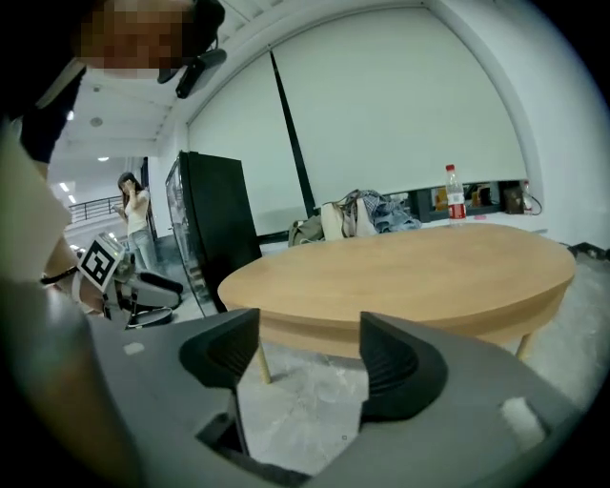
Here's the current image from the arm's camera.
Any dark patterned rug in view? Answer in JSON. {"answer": false}
Find a thin leg. Give the pixel, then the depth in cm. Answer in JSON. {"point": [261, 359], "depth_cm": 41.0}
